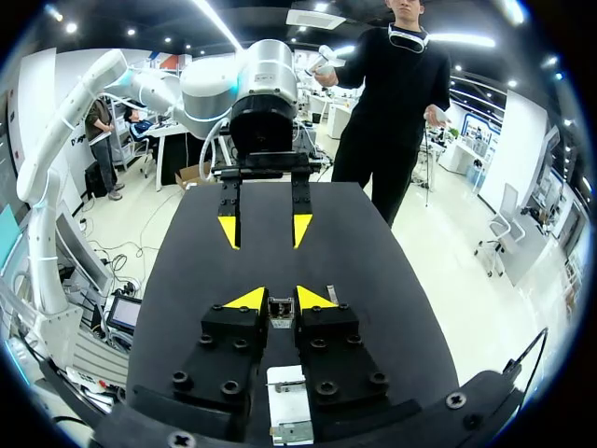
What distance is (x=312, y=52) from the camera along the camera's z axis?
3749 millimetres

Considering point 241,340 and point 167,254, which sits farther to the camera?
point 167,254

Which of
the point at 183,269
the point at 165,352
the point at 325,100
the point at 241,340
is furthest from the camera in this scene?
the point at 325,100

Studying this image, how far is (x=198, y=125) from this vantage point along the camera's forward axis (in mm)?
305

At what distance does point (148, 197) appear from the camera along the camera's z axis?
75.45 inches

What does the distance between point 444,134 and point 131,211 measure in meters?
4.271

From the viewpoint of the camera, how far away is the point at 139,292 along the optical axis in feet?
3.446

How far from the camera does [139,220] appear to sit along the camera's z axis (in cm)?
161.6

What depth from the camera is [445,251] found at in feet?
5.000

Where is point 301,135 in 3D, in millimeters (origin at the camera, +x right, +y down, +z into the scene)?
(181, -1021, 2307)

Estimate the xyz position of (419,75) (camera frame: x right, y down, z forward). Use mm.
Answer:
(555, -600, 520)

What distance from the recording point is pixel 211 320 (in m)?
0.071

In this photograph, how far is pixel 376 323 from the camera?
12.96 inches

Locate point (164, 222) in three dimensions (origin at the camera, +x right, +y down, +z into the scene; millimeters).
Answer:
(-1165, 46, 1620)

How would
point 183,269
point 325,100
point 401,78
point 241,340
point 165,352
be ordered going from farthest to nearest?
point 325,100 > point 401,78 > point 183,269 > point 165,352 > point 241,340

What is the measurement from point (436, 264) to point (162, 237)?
248.3 centimetres

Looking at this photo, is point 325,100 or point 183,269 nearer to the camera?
point 183,269

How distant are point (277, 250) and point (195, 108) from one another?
0.360 metres

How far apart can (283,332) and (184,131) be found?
1.963 m

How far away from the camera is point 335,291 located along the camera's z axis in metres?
0.393

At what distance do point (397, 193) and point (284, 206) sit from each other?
26.31 inches

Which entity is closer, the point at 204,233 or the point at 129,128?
the point at 204,233

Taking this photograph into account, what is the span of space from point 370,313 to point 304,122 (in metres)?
2.538
